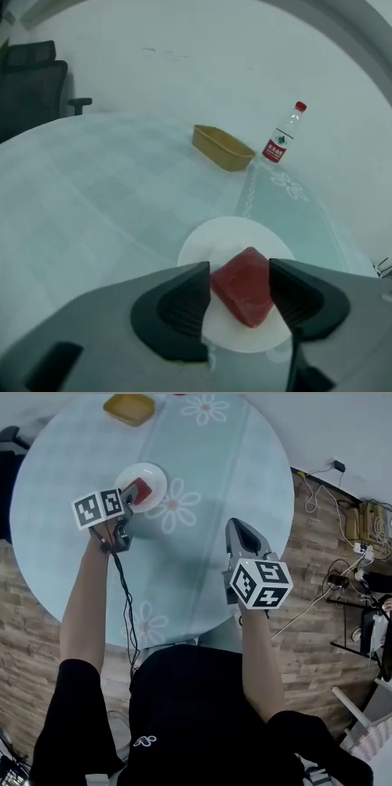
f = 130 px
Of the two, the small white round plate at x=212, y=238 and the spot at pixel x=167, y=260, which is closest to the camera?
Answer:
the spot at pixel x=167, y=260
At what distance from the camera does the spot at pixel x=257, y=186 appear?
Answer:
29.0 cm
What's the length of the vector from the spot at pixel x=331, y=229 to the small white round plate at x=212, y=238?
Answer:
34.7 cm
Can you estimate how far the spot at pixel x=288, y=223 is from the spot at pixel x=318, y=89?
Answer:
56.9 cm
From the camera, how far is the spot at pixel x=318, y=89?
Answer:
30.5 cm
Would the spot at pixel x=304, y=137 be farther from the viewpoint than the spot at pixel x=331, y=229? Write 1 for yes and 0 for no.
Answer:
1
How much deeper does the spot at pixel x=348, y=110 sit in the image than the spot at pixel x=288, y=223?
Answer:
6.1 cm
